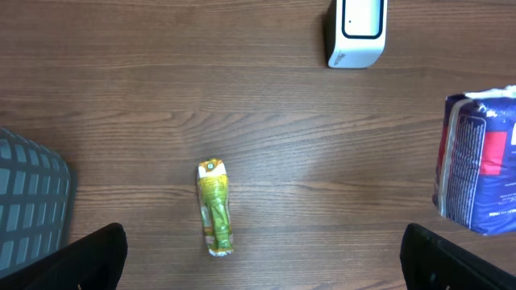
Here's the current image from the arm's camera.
Am I, at my fingertips, closer than 15 cm to the slim green-yellow packet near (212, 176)?
A: Yes
B: No

B

